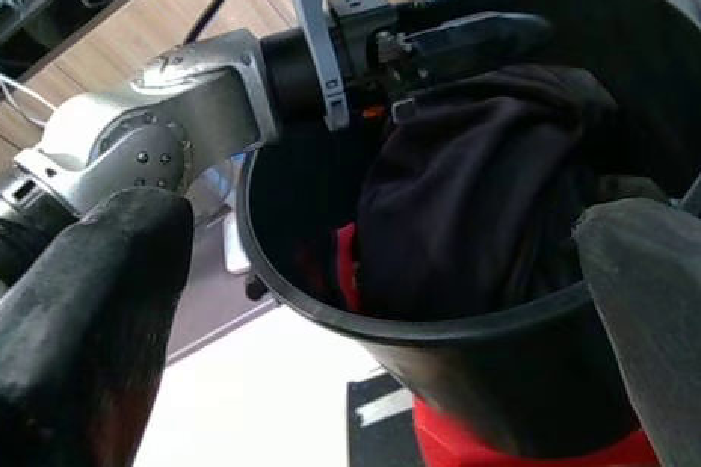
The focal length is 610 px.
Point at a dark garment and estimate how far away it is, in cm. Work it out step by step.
Location: (479, 186)
Edges: (361, 193), (597, 193)
Apparent size = 597 - 361 = 236 px
True size: about 16.4 cm
Depth = focal length * true size / apparent size = 610 * 16.4 / 236 = 42.4 cm
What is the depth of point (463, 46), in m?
0.36
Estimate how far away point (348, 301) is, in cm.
46.4
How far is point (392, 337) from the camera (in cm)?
30.3
